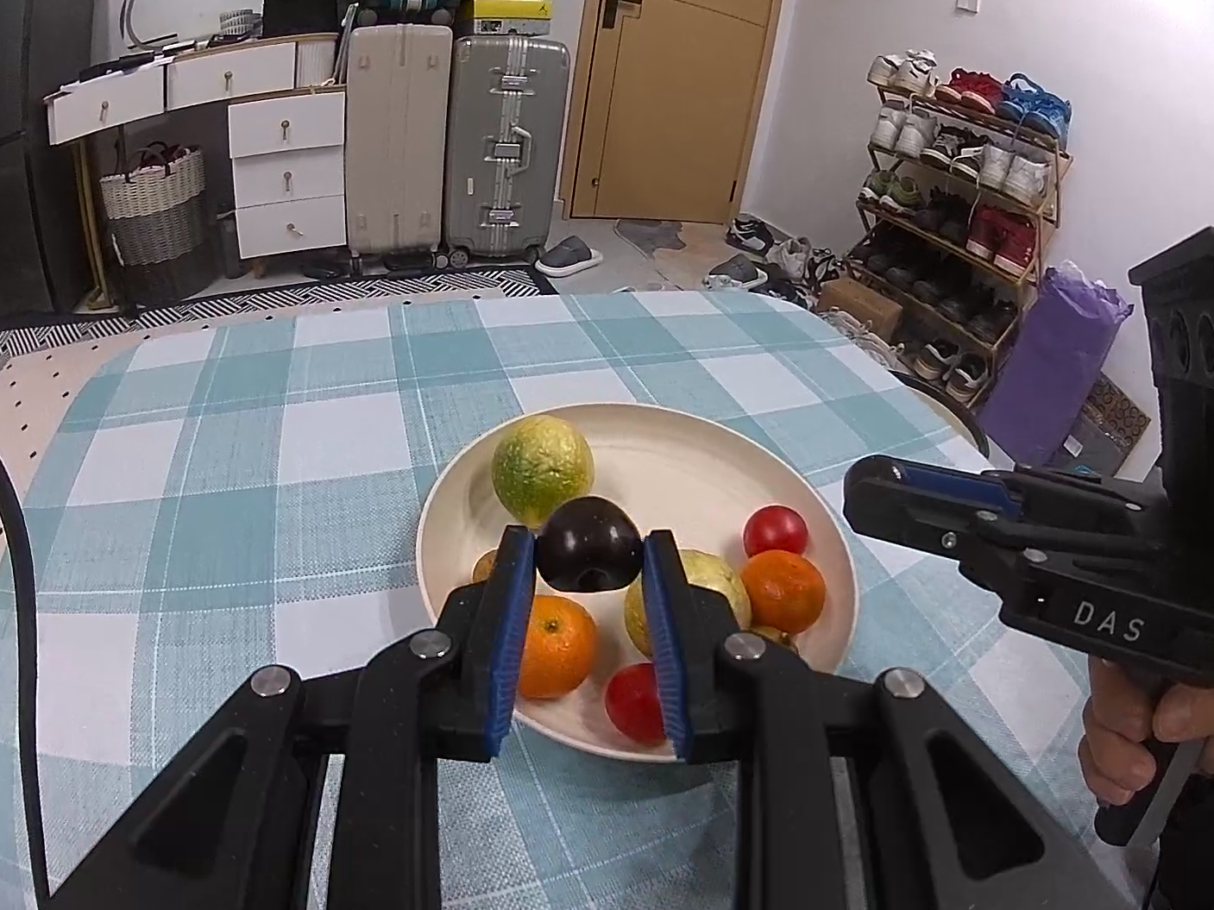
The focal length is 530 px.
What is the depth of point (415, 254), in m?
1.582
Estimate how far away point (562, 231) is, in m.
2.067
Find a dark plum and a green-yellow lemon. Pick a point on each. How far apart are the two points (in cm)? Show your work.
Dark plum: at (590, 561), depth: about 11.9 cm
Green-yellow lemon: at (543, 470), depth: about 23.8 cm
Offset in the image plane: about 2.2 cm
Depth offset = 23.8 - 11.9 = 11.9 cm
Straight-line distance = sqrt(offset in the image plane^2 + depth offset^2) = sqrt(2.2^2 + 11.9^2) = 12.1 cm
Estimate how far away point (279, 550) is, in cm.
22.4
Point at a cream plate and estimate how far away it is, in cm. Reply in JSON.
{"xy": [689, 427], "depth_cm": 31.3}
